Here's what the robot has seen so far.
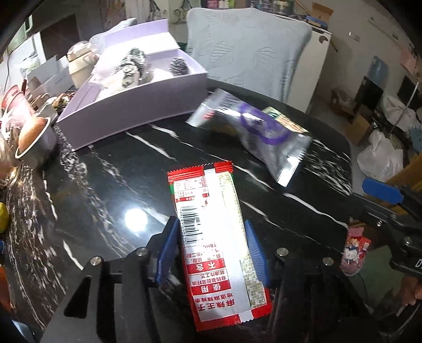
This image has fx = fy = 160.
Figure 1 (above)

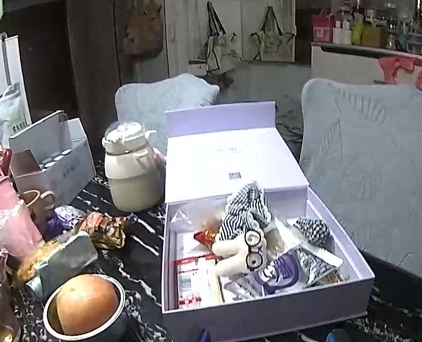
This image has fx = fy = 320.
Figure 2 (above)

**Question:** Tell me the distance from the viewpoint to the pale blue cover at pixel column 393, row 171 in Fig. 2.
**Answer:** 0.587 m

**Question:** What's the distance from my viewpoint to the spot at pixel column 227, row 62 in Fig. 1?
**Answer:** 0.438 m

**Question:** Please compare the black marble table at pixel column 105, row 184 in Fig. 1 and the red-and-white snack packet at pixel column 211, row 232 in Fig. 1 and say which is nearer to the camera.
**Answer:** the red-and-white snack packet

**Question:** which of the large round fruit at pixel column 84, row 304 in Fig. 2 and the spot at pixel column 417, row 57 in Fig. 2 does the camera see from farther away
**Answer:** the spot at pixel column 417, row 57 in Fig. 2

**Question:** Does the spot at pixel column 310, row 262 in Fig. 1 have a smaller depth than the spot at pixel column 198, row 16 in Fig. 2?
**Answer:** yes

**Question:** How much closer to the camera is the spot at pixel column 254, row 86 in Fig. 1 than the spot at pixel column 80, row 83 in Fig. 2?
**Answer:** 3.135 m

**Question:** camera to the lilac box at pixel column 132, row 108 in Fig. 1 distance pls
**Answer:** 0.177 m

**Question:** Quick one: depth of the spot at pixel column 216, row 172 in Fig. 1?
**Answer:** 0.144 m

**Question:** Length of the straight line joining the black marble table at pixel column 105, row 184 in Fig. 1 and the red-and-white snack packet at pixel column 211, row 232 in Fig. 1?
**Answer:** 0.124 m

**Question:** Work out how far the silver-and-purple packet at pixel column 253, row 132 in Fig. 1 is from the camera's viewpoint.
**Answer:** 0.142 m

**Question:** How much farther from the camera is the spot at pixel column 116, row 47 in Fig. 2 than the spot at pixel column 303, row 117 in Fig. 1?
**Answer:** 2.758 m

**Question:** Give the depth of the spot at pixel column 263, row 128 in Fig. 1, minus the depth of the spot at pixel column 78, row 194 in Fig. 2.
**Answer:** -0.573 m

